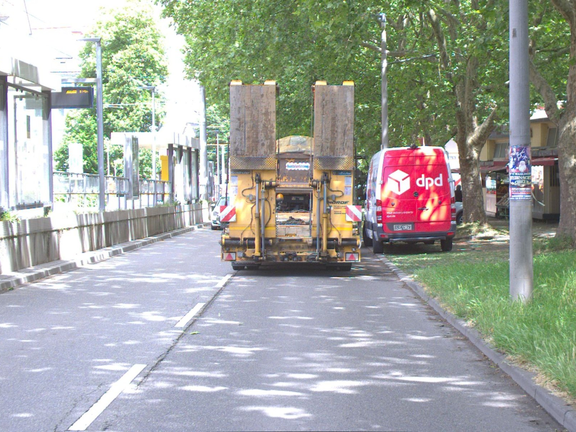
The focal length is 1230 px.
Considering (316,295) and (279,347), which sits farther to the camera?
(316,295)

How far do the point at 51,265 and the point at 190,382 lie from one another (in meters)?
12.9

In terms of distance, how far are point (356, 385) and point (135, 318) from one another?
5636 mm

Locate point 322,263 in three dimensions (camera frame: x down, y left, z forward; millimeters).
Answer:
(846, -617, 21958)

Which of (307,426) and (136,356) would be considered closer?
(307,426)

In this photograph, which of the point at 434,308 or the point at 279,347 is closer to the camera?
the point at 279,347

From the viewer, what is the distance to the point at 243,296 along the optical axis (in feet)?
60.0

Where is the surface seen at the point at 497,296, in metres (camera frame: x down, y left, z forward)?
(0.93, -2.44, 14.36)

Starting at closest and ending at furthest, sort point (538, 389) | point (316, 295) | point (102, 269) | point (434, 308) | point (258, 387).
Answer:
point (538, 389) < point (258, 387) < point (434, 308) < point (316, 295) < point (102, 269)

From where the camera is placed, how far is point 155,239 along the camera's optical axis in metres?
35.4

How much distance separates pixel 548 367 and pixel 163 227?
1201 inches

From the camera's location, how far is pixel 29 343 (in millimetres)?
12405

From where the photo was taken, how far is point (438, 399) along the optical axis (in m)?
9.24

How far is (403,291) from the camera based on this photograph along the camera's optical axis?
19631mm

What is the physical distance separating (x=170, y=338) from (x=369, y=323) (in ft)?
8.97

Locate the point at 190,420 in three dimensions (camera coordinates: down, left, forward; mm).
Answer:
(1375, 656, 8373)

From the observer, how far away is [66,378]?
10.3 meters

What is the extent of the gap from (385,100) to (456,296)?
29880 millimetres

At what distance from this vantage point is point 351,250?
72.1ft

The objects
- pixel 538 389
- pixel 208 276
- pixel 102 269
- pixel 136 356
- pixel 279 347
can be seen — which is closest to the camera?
pixel 538 389

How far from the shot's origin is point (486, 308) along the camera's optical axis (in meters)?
13.2

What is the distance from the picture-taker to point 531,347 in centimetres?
1009

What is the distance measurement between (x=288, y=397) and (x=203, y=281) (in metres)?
12.1
